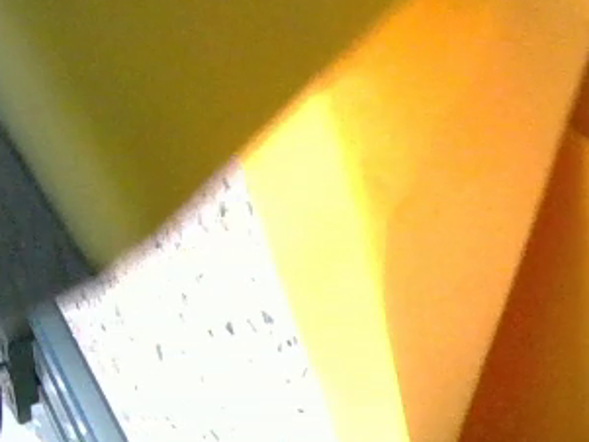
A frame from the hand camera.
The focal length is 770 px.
Give me the direct distance from the surface at 376,309 to the surface at 568,419. A rough figure will do. Say it as you would aloud. -> Three centimetres
From where the camera stands, is the surface at 249,431 or the paper seen at 476,178 closer? -> The paper seen at 476,178
What's the camera's distance to the surface at 22,372? A rough figure will do. Say it as you would aloud. -> Thirty-six centimetres
camera to the surface at 568,419 distance pls
A rough figure will do. Say it as you would aloud. -> Seven centimetres
What's the distance from my viewpoint to the surface at 147,280? A rough figure will do. Say it as you would aloud. -> Eighteen centimetres
For this image, determine the depth of the surface at 376,309. A rough figure will do. Say it as you would aloud. -> Nine centimetres
Looking at this photo, would you say the surface at 155,200 is nearer to the camera than the surface at 388,88? -> Yes
Measure the straight-line distance from the paper seen at 476,178 to the surface at 22,372. A rough figure will do. Say it as you would aloud. -> Thirty-three centimetres
